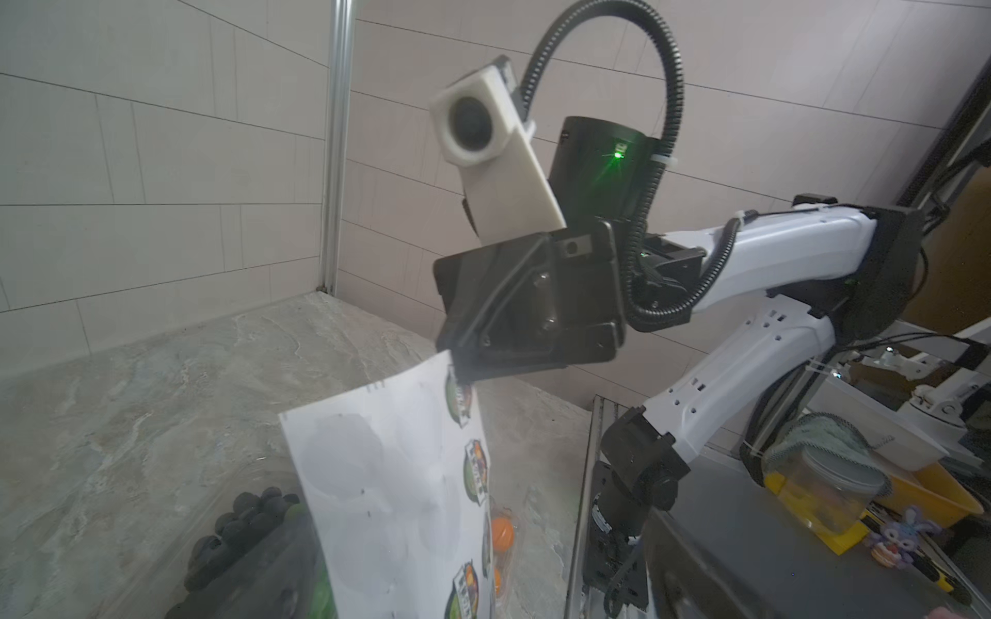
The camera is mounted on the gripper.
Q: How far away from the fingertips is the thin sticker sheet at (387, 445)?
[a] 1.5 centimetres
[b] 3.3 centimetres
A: b
